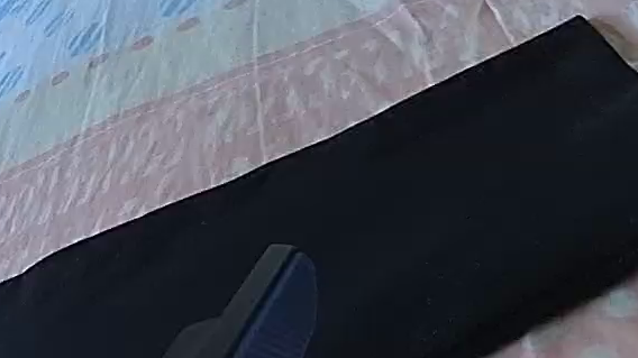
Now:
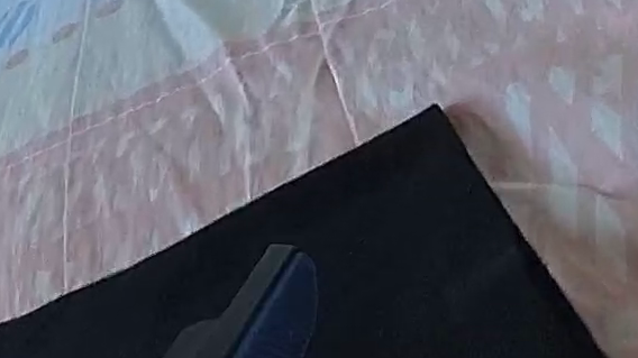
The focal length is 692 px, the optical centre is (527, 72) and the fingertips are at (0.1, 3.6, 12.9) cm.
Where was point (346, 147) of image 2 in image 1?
[506, 48]
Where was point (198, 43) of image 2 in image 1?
out of view
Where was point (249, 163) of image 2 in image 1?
[429, 68]
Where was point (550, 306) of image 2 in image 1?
out of view
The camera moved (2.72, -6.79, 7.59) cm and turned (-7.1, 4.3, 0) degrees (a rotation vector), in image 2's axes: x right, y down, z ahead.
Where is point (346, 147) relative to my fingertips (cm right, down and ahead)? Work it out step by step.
In image 1: (506, 48)
Lens distortion: small
Without the rotation = (506, 48) rotated by (7.1, -4.3, 0) degrees = (453, -39)
Parallax in y = -39 - 147 = -186 px
Pixels from centre = -39 - 72 = -111 px
Depth = (focal length * move down - pixels from centre * move ahead) / parallax = (692 * (-6.79) - (-111) * 7.59) / (-186) = (-4698.68 - (-842.49)) / (-186) = -3856.19 / (-186) = 20.7 cm
Right of the camera ≈ -5.6 cm
Down from the camera ≈ 2.3 cm
From the fingertips = (right, down, depth) - fingertips = (-5.6, 2.3, 20.7) - (0.1, 3.6, 12.9) = (-5.7, -1.3, 7.8) cm
Would closing now pinch that exact spot? no
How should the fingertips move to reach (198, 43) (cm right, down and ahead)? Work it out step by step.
In image 1: out of view, so can't triangulate
Depth ≈ 25.5 cm
Right of the camera ≈ -13.2 cm
Down from the camera ≈ -1.2 cm
From the fingertips = (right, down, depth) - fingertips = (-13.2, -1.2, 25.5) - (0.1, 3.6, 12.9) = (-13.3, -4.8, 12.6) cm
Would closing now pinch that exact spot? no
